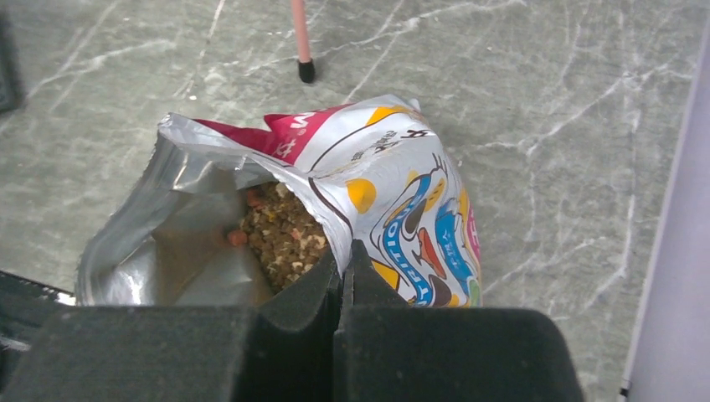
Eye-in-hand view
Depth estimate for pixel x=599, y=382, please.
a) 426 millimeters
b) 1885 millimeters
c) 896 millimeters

a

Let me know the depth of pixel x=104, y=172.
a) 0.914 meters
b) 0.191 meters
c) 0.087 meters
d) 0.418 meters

d

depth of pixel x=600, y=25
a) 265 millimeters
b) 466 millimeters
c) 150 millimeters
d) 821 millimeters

b

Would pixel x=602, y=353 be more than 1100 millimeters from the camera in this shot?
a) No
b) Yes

a

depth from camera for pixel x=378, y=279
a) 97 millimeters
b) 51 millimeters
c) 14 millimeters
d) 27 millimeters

a

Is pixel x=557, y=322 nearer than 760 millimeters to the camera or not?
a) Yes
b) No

a

